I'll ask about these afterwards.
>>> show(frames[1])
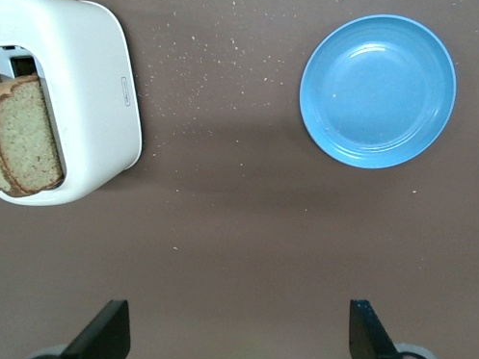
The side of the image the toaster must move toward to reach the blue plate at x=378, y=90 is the right.
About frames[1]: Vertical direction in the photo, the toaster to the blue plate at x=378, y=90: down.
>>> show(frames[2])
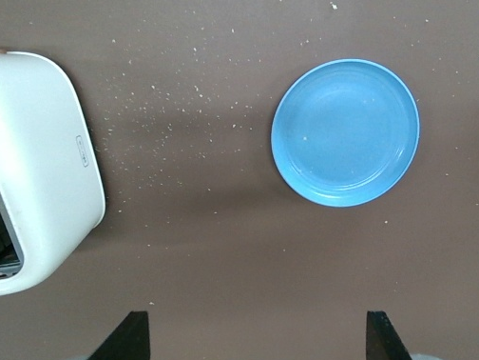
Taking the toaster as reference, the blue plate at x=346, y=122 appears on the right side in the photo.
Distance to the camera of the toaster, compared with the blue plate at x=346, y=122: closer.
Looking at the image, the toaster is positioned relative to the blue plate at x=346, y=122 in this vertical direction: down.
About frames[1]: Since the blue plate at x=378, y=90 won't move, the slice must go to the right in the image to meet it.
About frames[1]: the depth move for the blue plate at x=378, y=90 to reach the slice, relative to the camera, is closer
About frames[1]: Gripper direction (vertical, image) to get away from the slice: down.
